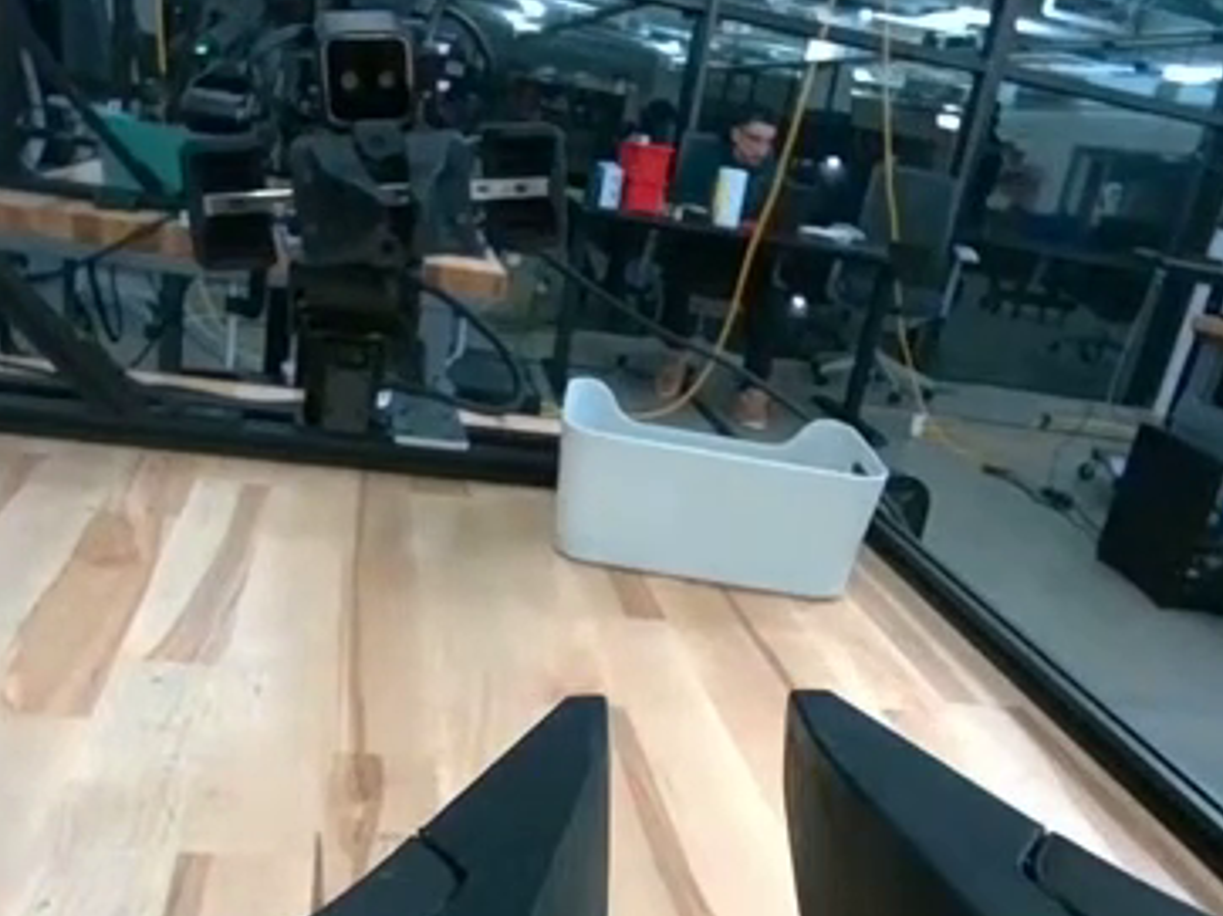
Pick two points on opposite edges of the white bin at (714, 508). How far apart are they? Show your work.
Physical span: about 18.3 cm
Opposite edges: (560, 465), (870, 519)
Span in pixels = sqrt((870 - 560)^2 + (519 - 465)^2) = 315 px
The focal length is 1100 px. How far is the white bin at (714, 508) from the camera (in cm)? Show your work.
Depth = focal length * physical span / span in pixels = 1100 * 18.3 / 315 = 63.9 cm
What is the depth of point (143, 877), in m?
0.344
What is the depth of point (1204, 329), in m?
3.515
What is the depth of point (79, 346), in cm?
70.9
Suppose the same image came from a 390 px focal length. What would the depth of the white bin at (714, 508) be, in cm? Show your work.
Depth = focal length * physical span / span in pixels = 390 * 18.3 / 315 = 22.7 cm
